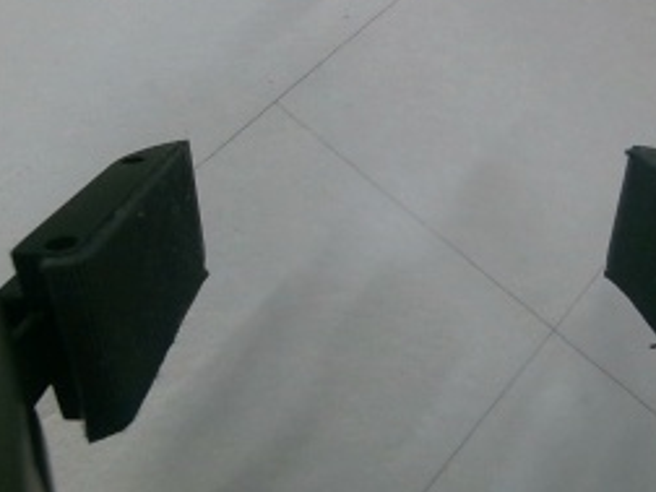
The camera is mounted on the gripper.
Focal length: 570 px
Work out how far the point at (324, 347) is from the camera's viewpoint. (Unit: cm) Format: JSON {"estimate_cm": 13}
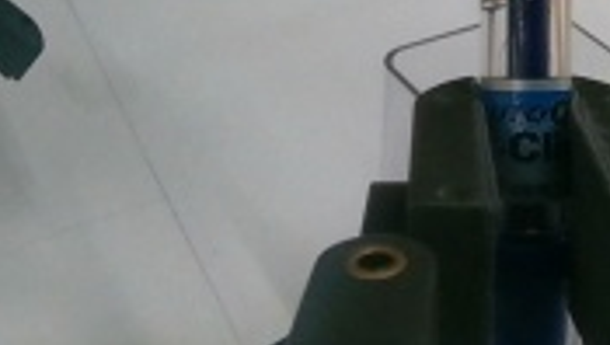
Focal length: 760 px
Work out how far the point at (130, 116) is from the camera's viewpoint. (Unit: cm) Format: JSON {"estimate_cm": 34}
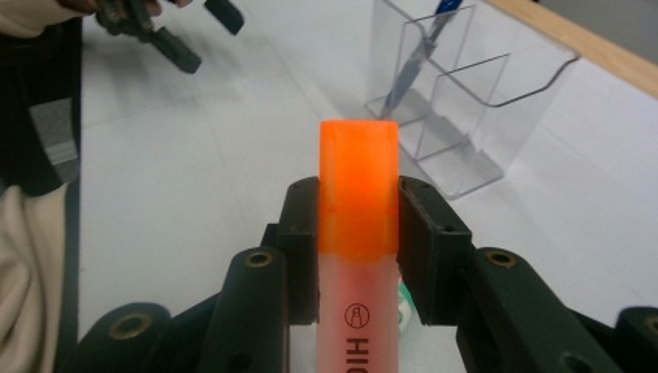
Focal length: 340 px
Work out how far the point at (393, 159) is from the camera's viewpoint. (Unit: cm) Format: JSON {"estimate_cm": 10}
